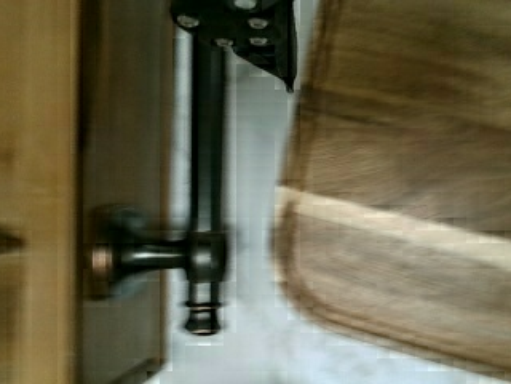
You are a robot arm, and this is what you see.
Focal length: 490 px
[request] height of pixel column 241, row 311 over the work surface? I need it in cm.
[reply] 0.0
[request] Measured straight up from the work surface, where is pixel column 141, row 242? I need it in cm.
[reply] 8.2
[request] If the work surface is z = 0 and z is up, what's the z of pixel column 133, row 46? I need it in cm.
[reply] 6.3
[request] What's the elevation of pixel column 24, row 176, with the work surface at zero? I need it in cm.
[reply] 12.3
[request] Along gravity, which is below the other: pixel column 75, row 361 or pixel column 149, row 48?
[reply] pixel column 149, row 48
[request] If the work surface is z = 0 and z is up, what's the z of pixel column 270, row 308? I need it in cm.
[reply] 0.0
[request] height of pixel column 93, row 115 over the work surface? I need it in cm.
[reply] 10.7
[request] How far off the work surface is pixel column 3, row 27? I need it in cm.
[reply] 12.3
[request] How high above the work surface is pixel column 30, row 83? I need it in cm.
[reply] 12.3
